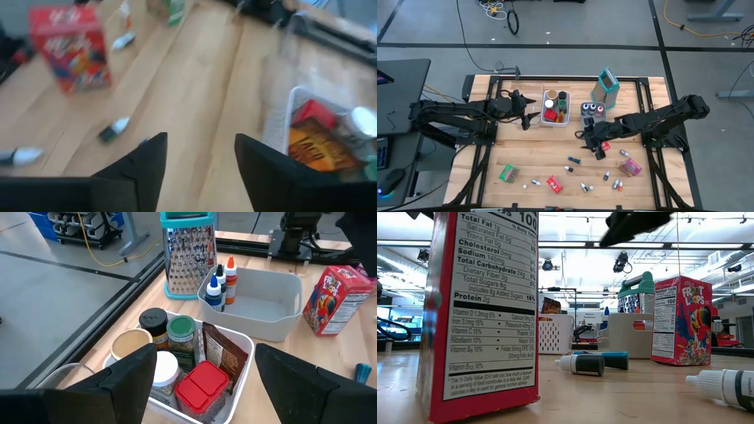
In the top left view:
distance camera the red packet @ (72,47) 0.230m
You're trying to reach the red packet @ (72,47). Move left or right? Left
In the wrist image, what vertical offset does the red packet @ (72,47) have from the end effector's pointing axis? Up by 0.042m
